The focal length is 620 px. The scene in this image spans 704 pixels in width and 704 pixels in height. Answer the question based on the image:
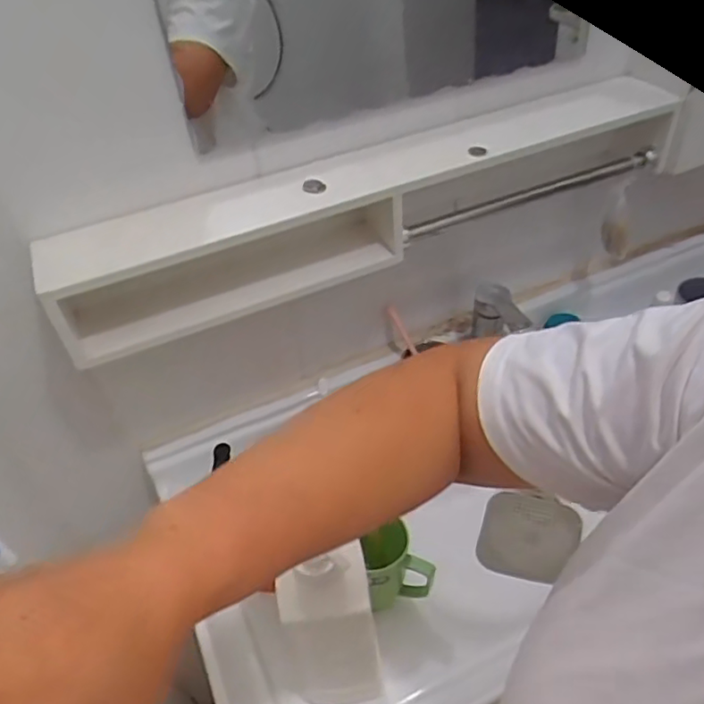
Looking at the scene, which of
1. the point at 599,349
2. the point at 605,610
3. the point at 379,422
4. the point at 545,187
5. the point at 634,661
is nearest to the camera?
the point at 634,661

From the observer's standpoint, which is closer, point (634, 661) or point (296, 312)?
point (634, 661)

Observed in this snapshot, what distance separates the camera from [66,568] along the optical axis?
0.810 feet

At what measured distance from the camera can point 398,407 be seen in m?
0.359

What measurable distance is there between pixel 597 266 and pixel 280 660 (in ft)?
2.466

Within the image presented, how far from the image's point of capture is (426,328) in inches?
37.53

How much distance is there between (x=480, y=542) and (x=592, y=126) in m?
0.578

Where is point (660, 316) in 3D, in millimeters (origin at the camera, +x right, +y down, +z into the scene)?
(152, -17, 305)

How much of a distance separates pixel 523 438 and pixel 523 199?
480 mm

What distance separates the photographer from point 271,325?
2.613 ft

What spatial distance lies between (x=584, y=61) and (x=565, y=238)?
24.4 cm

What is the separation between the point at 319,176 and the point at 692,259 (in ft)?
2.315

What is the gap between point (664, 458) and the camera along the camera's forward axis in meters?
0.276

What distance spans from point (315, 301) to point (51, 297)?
316 millimetres

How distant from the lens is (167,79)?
1.866 ft

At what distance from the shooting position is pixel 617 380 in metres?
0.298

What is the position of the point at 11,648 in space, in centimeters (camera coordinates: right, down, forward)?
(-11.0, 9.5, 20.0)

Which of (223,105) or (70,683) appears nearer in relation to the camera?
(70,683)

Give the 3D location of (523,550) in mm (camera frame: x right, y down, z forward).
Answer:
(248, 288, 899)

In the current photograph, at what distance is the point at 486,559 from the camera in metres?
0.902

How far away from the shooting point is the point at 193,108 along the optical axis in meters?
1.122

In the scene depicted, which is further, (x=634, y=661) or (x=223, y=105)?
(x=223, y=105)

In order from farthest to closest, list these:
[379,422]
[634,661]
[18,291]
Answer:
[18,291]
[379,422]
[634,661]
